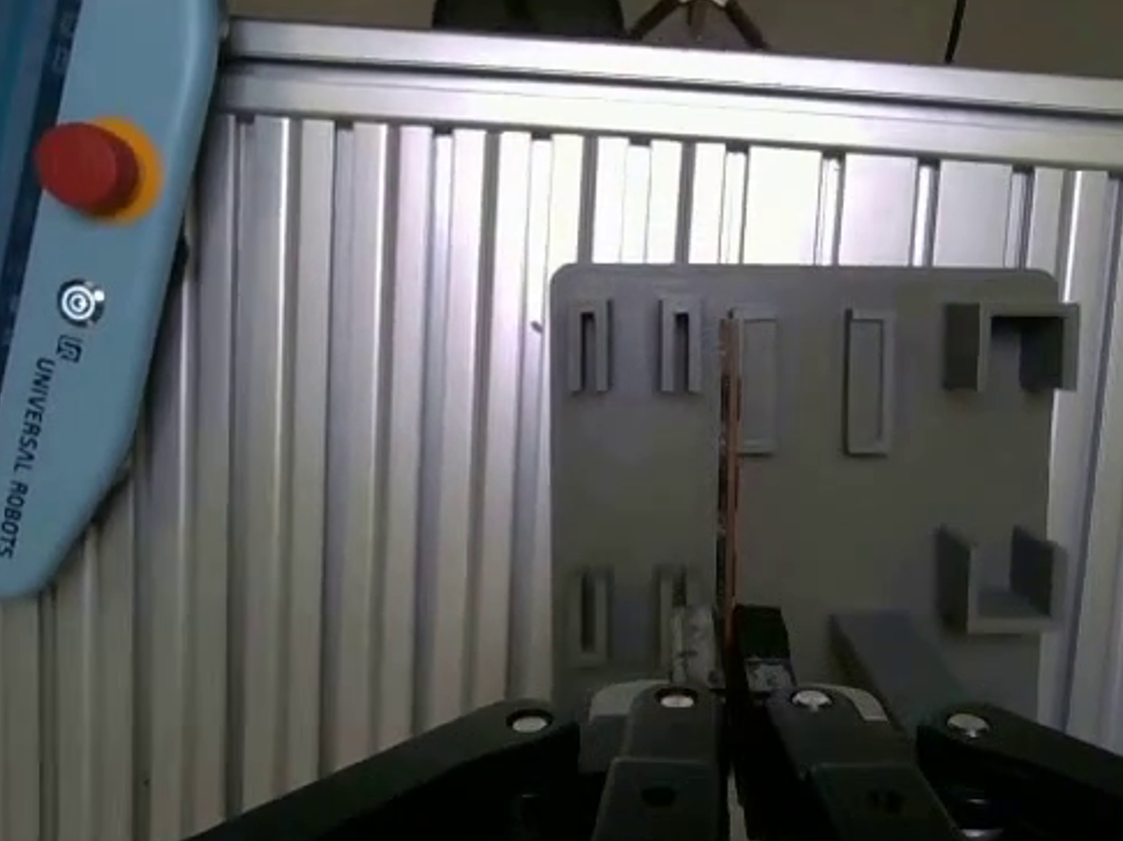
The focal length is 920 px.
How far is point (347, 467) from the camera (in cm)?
37.8
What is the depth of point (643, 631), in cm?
37.8
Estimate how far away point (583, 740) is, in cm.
11.5
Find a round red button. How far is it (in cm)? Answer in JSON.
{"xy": [84, 162], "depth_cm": 30.4}
